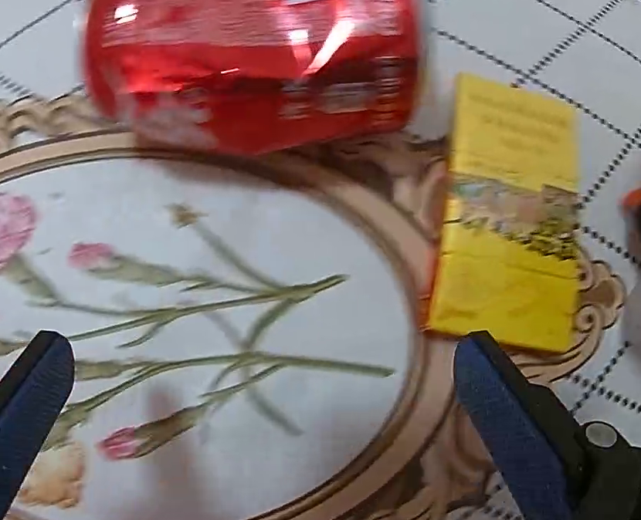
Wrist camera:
**Question:** Give a pixel on the red can, and its distance along the optical axis in cm.
**Answer:** (259, 43), 12.3cm

**Question:** What's the camera's distance to the spot at (547, 65)?
**Answer:** 19.2cm

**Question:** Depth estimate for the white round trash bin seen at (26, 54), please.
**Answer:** I'd need a view that shows the white round trash bin, and this one doesn't.

**Question:** How far is the yellow pack seen at (509, 214) away from the spot at (50, 30)?
**Answer:** 21.9cm

